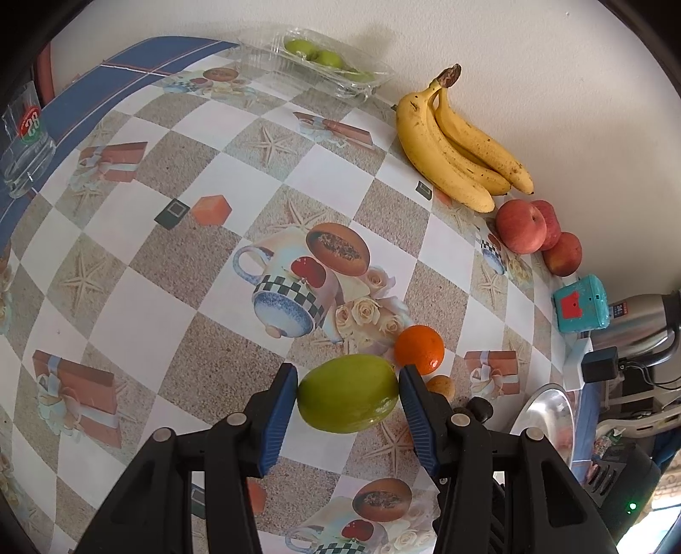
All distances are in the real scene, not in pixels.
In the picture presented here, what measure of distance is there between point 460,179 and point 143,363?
329mm

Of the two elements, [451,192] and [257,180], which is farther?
[451,192]

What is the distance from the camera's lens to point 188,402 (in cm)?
13.0

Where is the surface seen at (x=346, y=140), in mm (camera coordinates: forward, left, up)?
(236, -2, 165)

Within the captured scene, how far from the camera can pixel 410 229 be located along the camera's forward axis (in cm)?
22.7

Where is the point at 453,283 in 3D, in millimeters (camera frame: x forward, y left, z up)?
(230, -102, 15)

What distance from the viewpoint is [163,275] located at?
0.144 meters

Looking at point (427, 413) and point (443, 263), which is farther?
point (443, 263)

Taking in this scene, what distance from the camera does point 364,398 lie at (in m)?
0.107

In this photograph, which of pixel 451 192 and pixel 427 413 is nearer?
pixel 427 413

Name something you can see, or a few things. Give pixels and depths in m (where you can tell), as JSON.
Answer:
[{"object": "clear plastic box", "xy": [317, 62]}, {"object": "desk", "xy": [141, 298], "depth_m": 0.134}, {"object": "drinking glass", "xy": [27, 141]}, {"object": "green pear", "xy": [348, 393], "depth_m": 0.106}]

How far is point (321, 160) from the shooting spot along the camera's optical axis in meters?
0.214

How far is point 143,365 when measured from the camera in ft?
0.407

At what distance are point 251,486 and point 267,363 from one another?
8.3cm

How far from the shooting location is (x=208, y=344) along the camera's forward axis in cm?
14.5

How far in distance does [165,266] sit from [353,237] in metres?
0.144

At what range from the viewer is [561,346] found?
11.95 inches

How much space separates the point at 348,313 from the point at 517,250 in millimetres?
248
